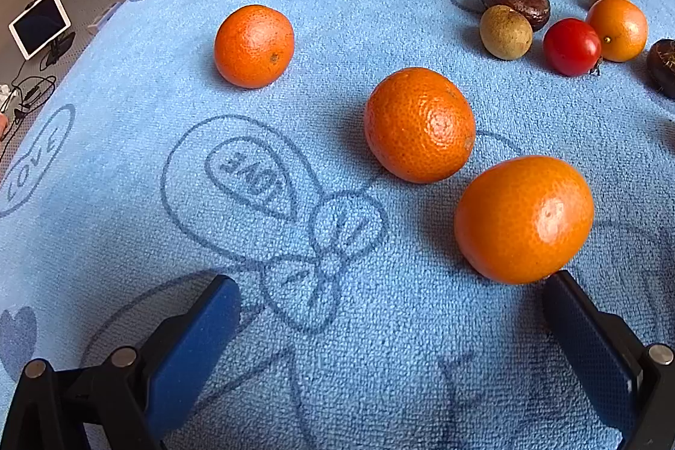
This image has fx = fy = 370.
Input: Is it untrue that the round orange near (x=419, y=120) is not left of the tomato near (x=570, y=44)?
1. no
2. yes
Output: 2. yes
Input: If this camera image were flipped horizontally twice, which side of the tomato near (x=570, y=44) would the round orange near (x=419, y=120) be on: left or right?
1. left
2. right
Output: 1. left
